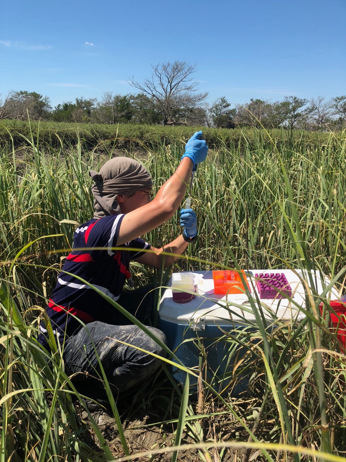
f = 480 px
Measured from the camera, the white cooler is 5.7 feet away.
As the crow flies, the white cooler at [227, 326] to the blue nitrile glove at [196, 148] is 2.5 feet.
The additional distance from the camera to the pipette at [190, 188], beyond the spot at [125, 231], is 1.2 feet.
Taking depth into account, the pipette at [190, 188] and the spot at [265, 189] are 1.9 feet apart.
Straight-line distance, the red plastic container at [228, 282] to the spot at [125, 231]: 1.5 feet.
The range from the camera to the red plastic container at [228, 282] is 6.2 feet.
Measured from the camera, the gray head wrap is 6.3 feet away.
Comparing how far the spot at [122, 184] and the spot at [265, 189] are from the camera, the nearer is the spot at [122, 184].
